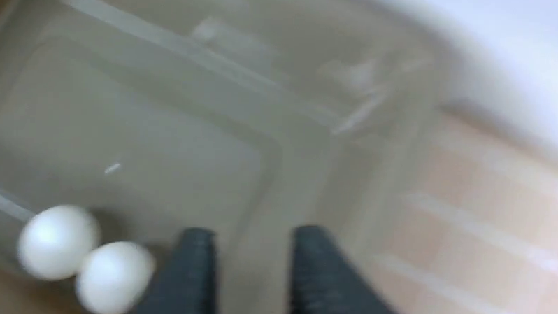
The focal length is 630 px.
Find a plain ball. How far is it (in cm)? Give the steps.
Location: (61, 233)
Opposite edges: (31, 274), (82, 208)
Size in pixels = √((82 − 31)² + (274 − 208)²) = 83 px
Actual size ≈ 4.5 cm
Depth = focal length × actual size / size in pixels = 630 × 4.5 / 83 = 34.2 cm
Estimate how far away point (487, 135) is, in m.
0.378
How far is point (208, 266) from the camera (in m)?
0.100
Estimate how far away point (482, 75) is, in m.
0.341
